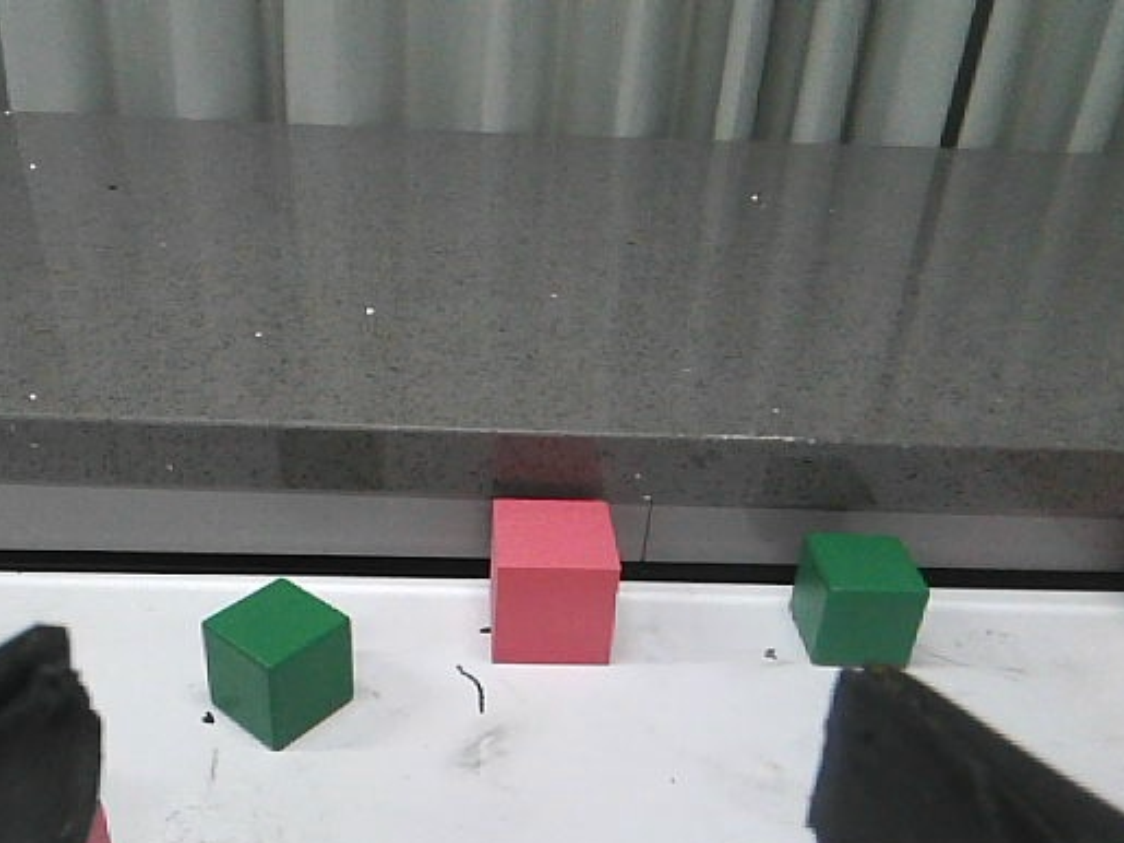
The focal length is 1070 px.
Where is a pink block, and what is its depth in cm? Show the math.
Position in the image: (555, 562)
Opposite edges: (555, 501), (555, 662)
Size in pixels = 662 - 501 = 161 px
True size ~ 8.1 cm
Depth = focal length * true size / size in pixels = 1070 * 8.1 / 161 = 53.8 cm
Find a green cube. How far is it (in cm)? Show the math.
Position in the image: (278, 649)
Opposite edges: (215, 704), (344, 614)
Size in pixels = sqrt((344 - 215)**2 + (704 - 614)**2) = 157 px
True size ~ 7.4 cm
Depth = focal length * true size / size in pixels = 1070 * 7.4 / 157 = 50.4 cm
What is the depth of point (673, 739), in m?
0.490
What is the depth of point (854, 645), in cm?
53.2
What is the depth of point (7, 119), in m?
1.032
